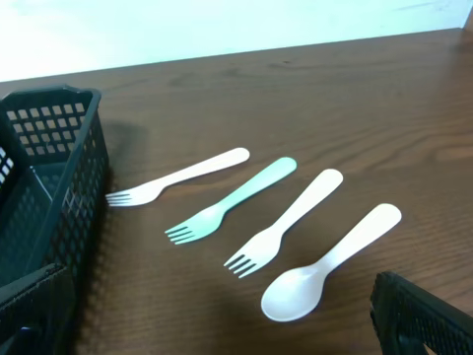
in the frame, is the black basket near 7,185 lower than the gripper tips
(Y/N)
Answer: N.
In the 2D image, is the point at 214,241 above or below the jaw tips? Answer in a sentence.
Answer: The point at 214,241 appears above the jaw tips in the 2D image.
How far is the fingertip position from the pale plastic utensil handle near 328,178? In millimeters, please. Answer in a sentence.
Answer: The distance from the fingertips to the pale plastic utensil handle near 328,178 is 259 millimeters.
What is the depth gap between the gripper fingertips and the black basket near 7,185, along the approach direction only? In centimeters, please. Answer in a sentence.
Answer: The remaining forward travel before the fingers are even with the black basket near 7,185 is 23 centimeters.
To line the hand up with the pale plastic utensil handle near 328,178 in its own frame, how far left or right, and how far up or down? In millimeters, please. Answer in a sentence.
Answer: The sideways and vertical offset from the gripper's axis to the pale plastic utensil handle near 328,178 is 110 millimeters right and 67 millimeters down.
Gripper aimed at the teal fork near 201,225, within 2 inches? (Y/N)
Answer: N.
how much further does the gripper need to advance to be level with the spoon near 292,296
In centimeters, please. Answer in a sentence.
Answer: Projected onto the approach axis, the distance from the fingertips to the spoon near 292,296 comes to 11 centimeters.
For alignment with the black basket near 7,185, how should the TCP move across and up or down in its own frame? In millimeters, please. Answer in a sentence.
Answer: To line the gripper up with the black basket near 7,185 in its own frame, it should move 227 millimeters left and 78 millimeters down.
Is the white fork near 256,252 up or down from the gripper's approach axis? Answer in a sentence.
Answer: In the end effector's frame, the vertical direction toward the white fork near 256,252 is down.
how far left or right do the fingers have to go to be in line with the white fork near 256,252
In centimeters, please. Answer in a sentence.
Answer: The TCP must translate sideways to align with the white fork near 256,252, by 3 centimeters right.
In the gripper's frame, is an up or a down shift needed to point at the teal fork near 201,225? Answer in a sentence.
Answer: In gripper coordinates, the vertical direction toward the teal fork near 201,225 is down.
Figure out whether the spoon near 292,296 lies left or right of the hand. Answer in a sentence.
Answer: Relative to my fingers, the spoon near 292,296 is on my right.
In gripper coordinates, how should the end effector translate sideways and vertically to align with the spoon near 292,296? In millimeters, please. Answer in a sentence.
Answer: To line the gripper up with the spoon near 292,296 in its own frame, it should move 53 millimeters right and 108 millimeters down.
